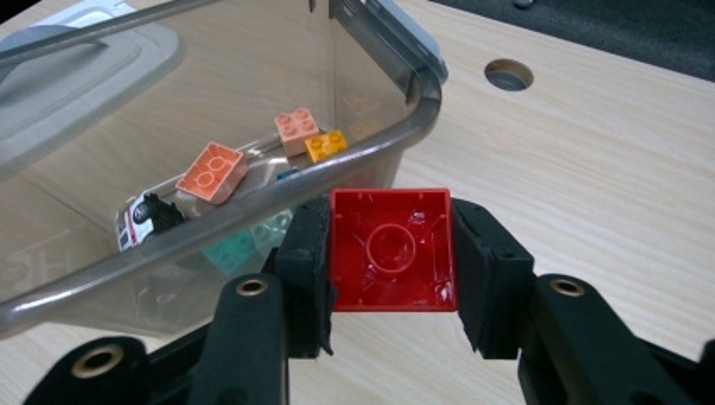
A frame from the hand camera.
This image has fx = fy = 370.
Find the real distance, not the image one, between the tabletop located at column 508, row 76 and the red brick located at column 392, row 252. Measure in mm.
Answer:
Approximately 363 millimeters
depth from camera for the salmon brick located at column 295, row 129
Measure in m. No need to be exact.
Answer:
Approximately 0.31 meters
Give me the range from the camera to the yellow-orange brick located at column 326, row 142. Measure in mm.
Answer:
Approximately 304 millimeters
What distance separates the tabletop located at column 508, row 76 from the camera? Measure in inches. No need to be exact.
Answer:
Approximately 15 inches
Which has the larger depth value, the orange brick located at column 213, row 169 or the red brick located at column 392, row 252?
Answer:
The orange brick
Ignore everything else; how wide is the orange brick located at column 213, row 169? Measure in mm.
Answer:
Approximately 39 millimeters
